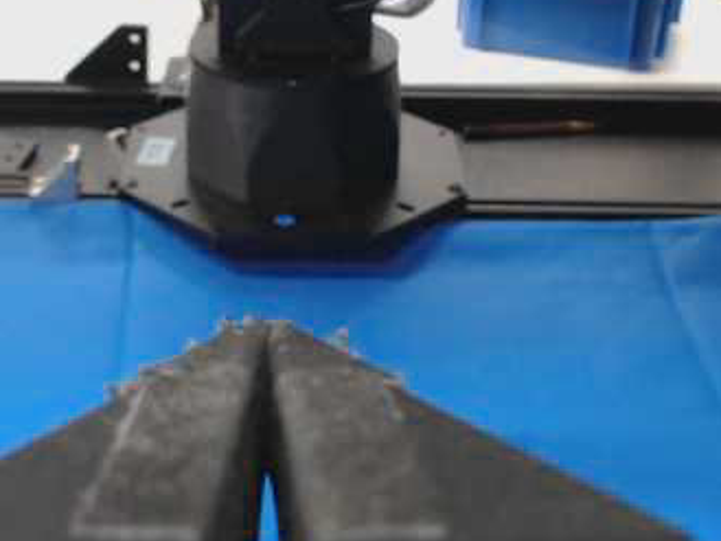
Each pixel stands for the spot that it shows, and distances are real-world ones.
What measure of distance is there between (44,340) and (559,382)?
0.245m

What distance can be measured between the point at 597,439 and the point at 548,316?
0.330 feet

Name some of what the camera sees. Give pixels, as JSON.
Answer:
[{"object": "blue bin", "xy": [564, 1]}]

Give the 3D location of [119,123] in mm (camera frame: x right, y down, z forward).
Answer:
(-152, -93, 893)

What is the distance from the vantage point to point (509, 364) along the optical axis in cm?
67.8

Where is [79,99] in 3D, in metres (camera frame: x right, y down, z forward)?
(-0.176, -0.107, 0.888)

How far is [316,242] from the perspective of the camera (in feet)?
2.427

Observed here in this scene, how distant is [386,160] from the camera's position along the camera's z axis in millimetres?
765

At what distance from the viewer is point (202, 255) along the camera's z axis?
0.750 m

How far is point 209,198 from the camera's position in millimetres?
759

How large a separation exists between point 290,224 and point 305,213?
11mm

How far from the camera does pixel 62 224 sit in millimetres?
778

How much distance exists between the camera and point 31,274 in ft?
2.391

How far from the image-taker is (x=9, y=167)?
2.738 ft

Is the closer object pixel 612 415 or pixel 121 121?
pixel 612 415

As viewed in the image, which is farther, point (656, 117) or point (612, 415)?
point (656, 117)

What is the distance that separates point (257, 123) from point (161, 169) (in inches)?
3.84
